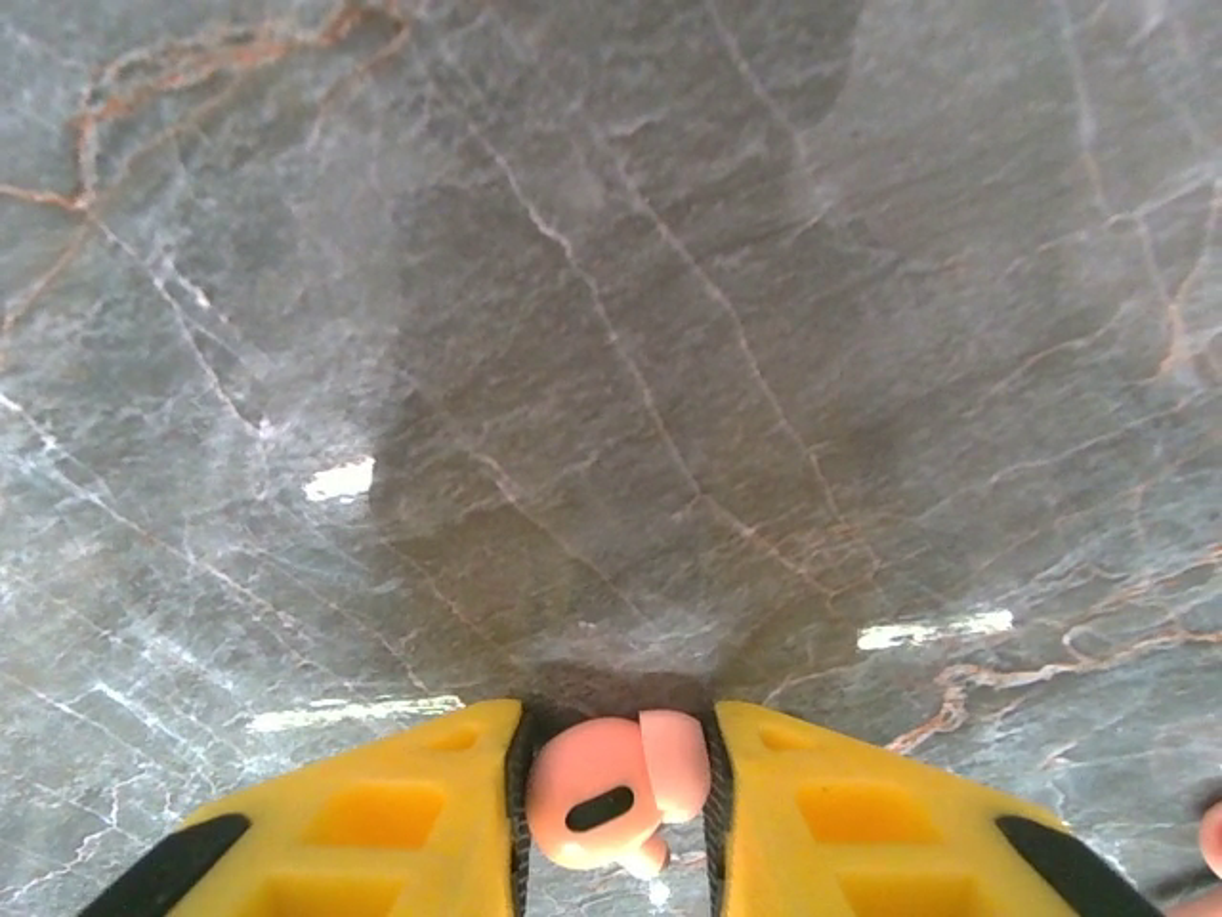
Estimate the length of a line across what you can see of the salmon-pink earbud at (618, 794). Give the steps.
Physical size: about 1.6 cm
Edge pixels: (618, 719), (618, 862)
Size in the image = 862 - 719 = 143 px
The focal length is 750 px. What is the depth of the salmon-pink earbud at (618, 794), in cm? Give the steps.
Distance = focal length * physical size / size in the image = 750 * 1.6 / 143 = 8.4 cm
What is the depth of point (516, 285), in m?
0.062
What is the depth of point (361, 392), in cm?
6.8
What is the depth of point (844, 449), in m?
0.070
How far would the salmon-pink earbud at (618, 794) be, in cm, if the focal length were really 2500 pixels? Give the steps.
Distance = focal length * physical size / size in the image = 2500 * 1.6 / 143 = 28.0 cm
